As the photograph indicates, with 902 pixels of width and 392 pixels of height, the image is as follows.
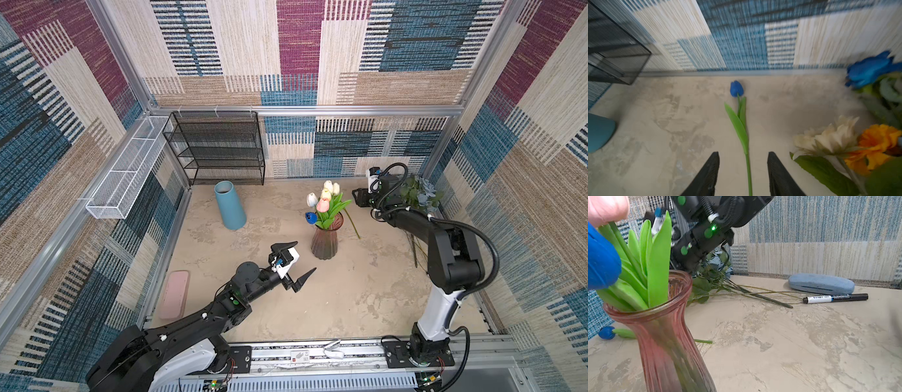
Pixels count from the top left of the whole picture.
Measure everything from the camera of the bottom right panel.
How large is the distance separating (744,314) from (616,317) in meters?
0.395

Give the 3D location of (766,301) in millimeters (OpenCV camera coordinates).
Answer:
(54, 20, 586)

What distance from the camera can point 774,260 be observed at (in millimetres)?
748

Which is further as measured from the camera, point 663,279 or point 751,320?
point 751,320

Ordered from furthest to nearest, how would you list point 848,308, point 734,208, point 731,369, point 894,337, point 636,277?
1. point 848,308
2. point 894,337
3. point 731,369
4. point 734,208
5. point 636,277

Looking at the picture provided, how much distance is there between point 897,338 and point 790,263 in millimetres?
369

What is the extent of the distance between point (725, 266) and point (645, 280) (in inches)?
21.70

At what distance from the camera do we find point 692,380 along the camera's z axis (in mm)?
238

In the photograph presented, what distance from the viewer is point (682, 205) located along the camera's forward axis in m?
0.335

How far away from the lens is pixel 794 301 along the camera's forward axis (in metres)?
0.576

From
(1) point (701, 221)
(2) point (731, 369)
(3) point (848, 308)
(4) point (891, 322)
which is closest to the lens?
(1) point (701, 221)

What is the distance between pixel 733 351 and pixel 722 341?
0.042m

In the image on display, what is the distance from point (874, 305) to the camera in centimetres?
53.6

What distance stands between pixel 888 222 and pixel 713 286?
48.4cm

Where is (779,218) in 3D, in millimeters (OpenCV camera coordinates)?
(103, -230, 675)

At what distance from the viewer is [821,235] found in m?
0.654

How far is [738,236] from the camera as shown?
75.8 cm

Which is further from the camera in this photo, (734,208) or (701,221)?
(701,221)

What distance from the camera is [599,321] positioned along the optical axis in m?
0.533

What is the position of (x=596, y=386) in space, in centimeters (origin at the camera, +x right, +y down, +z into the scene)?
(-30.7, 18.1, 34.2)

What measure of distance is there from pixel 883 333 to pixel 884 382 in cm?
12.2

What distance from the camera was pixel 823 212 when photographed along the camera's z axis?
0.623 m

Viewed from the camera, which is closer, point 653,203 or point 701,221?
point 701,221
